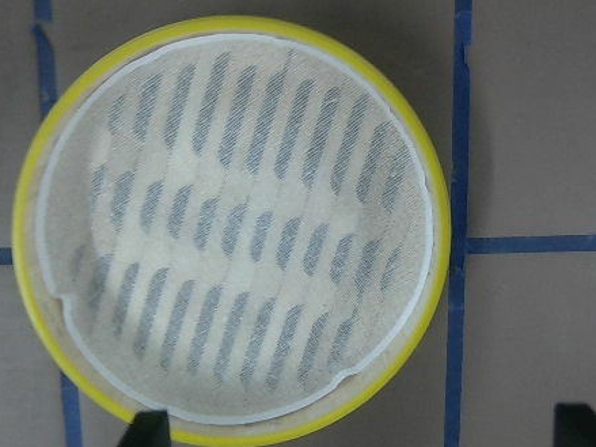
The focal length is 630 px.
How far does the spot at pixel (16, 341) lie from the point of view of this shot (inches)? Format: JSON
Answer: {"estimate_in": 15.5}
What's the camera's distance to the spot at pixel (205, 326) (inches)? Format: JSON
Answer: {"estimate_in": 14.5}
The spot at pixel (31, 87) is how far from the camera (inches)? Format: JSON
Answer: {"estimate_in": 14.3}
From this vantage point, how far off is the spot at pixel (295, 287) (inches)? Format: JSON
Answer: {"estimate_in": 14.3}
What's the range from the camera to the spot at pixel (359, 75) (inches)? Format: JSON
Answer: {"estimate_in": 12.8}
Distance from camera to the spot at pixel (378, 322): does it exceed 30 inches? Format: JSON
Answer: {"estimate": false}
So how far away from us is the spot at pixel (37, 241) in this picture (inches)? Format: JSON
Answer: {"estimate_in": 13.2}
Could you tell me how far apart the spot at pixel (37, 241) and the spot at pixel (16, 341) really are (inches)? Format: JSON
Answer: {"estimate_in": 3.6}
